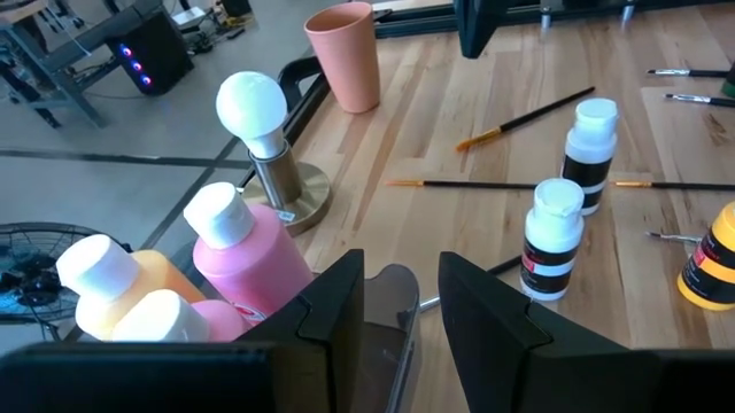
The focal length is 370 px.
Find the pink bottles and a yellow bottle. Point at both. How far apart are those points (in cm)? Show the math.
Pink bottles: pixel (244, 246), depth ≈ 18.5 cm
Yellow bottle: pixel (107, 272), depth ≈ 17.2 cm
Offset across the image ≈ 6.1 cm
Depth offset = 18.5 − 17.2 = 1.3 cm
Straight-line distance = √(offset across the image² + depth offset²) = √(6.1² + 1.3²) = 6.2 cm
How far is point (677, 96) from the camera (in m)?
0.391
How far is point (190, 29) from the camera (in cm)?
359.4
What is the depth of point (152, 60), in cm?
292.5
